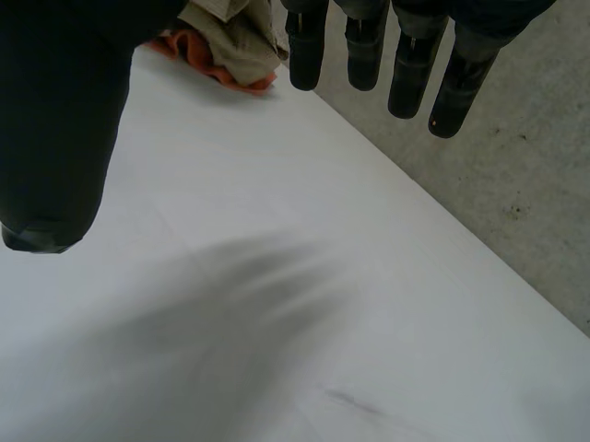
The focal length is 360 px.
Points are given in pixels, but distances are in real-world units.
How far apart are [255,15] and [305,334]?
0.414 metres

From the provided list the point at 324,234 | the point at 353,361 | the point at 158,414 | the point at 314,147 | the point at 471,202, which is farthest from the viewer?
the point at 471,202

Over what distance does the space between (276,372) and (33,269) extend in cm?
13.7

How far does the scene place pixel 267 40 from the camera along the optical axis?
1.630 feet

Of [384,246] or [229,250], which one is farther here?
[384,246]

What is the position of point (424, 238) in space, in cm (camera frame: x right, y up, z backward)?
(17.6, -2.7, -48.2)

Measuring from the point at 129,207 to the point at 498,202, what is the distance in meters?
0.585

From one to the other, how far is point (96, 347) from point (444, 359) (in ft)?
0.859

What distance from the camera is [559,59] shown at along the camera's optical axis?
1.759ft

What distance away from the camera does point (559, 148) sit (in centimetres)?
54.9

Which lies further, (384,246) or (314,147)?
(314,147)

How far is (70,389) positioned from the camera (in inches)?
5.84

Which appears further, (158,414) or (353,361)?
(353,361)

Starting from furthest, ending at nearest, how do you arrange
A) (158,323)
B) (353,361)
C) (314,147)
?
1. (314,147)
2. (353,361)
3. (158,323)

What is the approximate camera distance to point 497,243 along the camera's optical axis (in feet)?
2.022

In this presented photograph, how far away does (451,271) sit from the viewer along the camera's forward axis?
0.446 m

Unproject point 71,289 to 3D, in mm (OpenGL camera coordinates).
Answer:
(-109, -36, -179)

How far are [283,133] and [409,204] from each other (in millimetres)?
222

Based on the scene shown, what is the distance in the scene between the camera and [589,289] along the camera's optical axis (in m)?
0.547

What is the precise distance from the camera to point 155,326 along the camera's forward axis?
18.8cm

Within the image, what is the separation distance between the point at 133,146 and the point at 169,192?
2.25 inches

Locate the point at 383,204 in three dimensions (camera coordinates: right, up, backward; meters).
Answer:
(0.125, 0.018, -0.493)

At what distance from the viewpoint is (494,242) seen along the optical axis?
619mm
